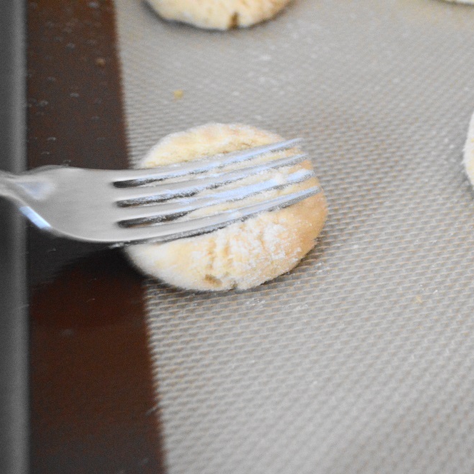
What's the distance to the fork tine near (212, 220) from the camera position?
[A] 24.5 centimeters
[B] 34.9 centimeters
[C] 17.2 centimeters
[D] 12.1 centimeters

[C]

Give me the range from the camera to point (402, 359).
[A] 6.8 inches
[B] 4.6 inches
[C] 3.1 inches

[A]

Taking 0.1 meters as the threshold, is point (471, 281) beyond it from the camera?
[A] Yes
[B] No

[A]

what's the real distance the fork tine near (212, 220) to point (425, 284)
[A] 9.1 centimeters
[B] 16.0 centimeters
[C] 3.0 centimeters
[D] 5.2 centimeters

[D]

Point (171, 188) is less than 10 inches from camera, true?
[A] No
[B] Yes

[B]

